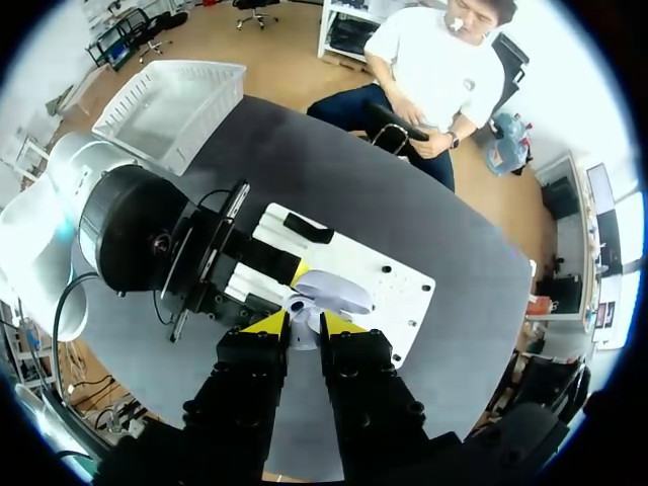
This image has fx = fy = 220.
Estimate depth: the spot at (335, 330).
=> Approximately 9.1 cm.
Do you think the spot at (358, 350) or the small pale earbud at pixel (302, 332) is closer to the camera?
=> The spot at (358, 350).
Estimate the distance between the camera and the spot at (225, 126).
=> Approximately 34.7 cm.
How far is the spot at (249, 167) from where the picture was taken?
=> Approximately 33.2 cm.
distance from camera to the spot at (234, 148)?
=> Approximately 33.8 cm.
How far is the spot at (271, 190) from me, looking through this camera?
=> Approximately 32.6 cm.
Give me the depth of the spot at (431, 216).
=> Approximately 34.1 cm.
